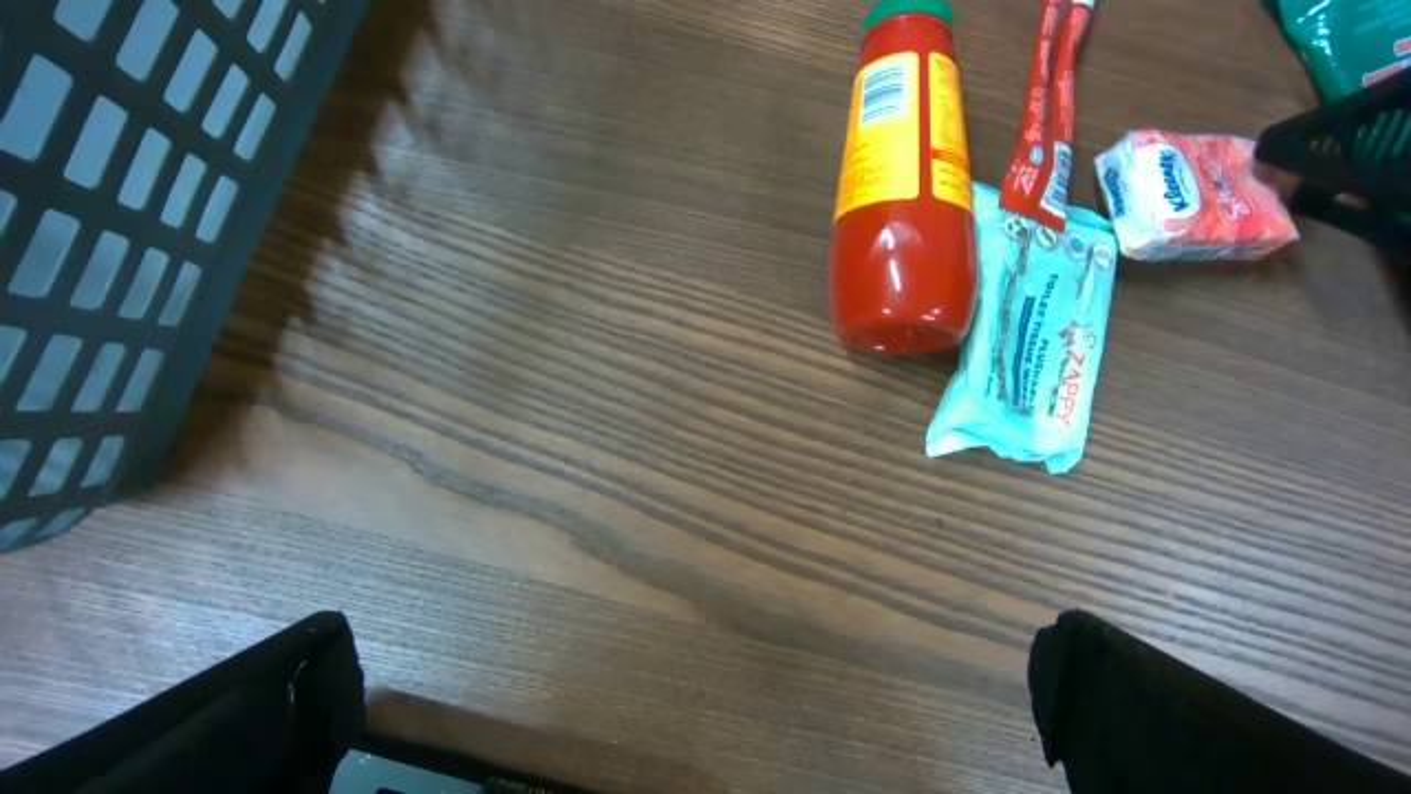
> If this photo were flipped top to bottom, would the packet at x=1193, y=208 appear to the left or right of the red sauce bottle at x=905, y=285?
right
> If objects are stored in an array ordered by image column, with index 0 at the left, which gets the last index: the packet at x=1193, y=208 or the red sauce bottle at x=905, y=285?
the packet
